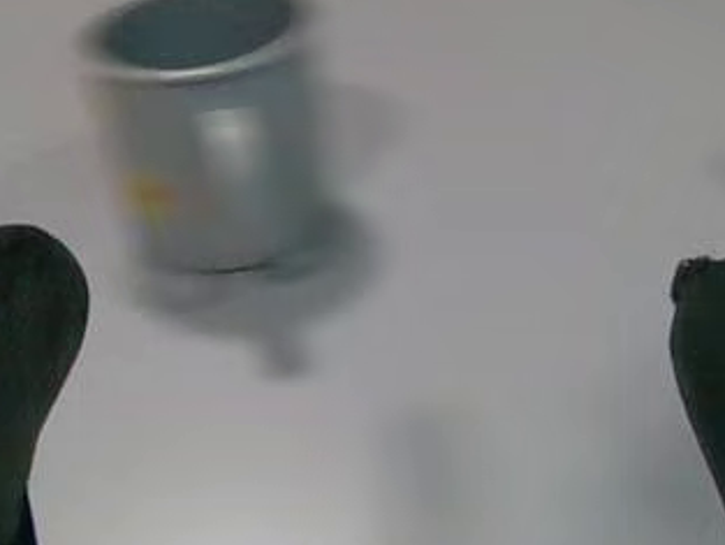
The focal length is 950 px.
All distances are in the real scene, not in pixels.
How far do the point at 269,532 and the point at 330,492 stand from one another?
20 mm

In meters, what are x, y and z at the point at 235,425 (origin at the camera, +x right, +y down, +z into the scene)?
(-0.037, 0.044, 0.278)

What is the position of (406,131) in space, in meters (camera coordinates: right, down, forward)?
(0.019, -0.061, 0.406)

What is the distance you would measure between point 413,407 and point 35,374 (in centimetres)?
19.8

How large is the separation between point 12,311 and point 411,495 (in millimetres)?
186

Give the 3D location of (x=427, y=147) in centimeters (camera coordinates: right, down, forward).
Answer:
(2.7, -5.2, 39.4)

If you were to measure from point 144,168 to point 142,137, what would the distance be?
12mm

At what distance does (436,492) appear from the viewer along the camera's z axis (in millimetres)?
255

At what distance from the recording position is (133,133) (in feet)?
0.984

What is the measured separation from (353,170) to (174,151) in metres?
0.100

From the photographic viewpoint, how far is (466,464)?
26.2 centimetres

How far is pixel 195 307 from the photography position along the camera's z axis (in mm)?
321

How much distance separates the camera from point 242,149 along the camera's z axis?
0.296 metres

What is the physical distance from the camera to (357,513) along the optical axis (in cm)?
25.1

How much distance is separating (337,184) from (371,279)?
61 mm

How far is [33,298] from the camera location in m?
0.088

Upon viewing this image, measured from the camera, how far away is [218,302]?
1.057 feet

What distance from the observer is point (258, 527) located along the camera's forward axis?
0.249 metres
